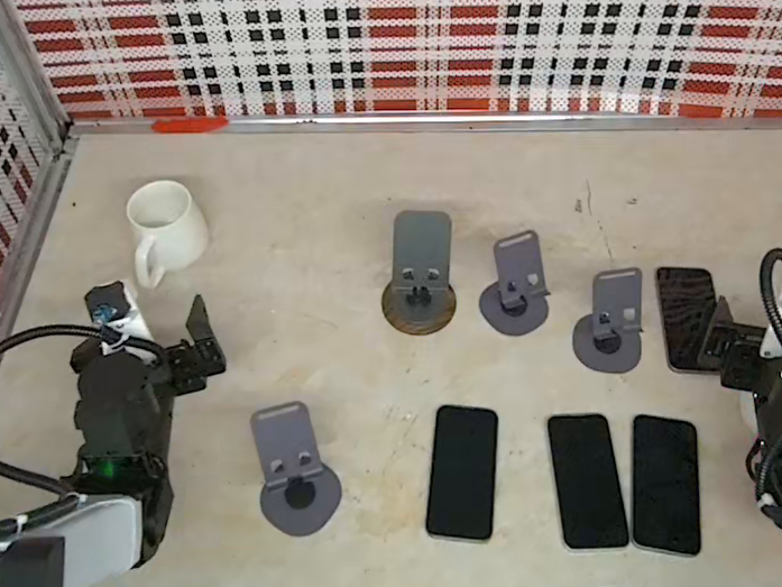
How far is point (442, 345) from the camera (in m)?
1.007
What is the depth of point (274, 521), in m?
0.859
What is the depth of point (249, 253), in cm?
109.9
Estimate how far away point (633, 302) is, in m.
0.939
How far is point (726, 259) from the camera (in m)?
1.078
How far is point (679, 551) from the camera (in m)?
0.851
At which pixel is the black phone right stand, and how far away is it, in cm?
(665, 473), 88.9 cm
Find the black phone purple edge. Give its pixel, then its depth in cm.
(590, 495), 87.5 cm
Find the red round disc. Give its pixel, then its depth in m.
(174, 126), 1.298 m
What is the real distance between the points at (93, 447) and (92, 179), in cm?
58.3
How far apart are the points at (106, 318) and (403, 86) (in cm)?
65.6
